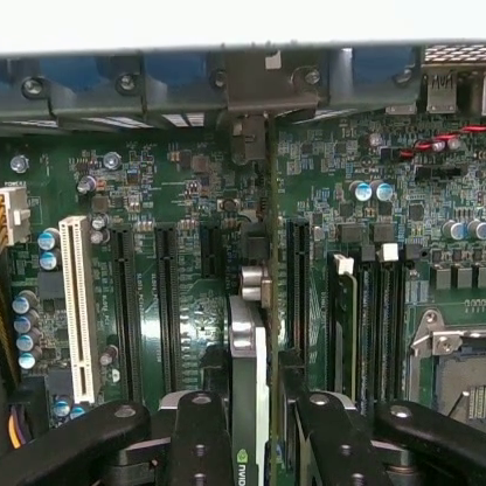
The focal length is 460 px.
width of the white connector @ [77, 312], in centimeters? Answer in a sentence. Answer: The span of the white connector @ [77, 312] from edge to edge is 1.4 cm.
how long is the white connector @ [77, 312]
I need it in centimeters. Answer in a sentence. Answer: In real life, the white connector @ [77, 312] is about 8.7 cm long.
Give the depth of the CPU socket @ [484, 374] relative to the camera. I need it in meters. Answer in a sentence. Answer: In this image, the depth of the CPU socket @ [484, 374] is roughly 0.231 m.
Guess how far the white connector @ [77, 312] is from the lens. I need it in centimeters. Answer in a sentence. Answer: Along the camera's viewing axis, the white connector @ [77, 312] is 20.7 cm out.
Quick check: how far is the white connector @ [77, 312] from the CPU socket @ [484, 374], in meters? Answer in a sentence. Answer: A straight line from the white connector @ [77, 312] to the CPU socket @ [484, 374] would be 0.203 m long.
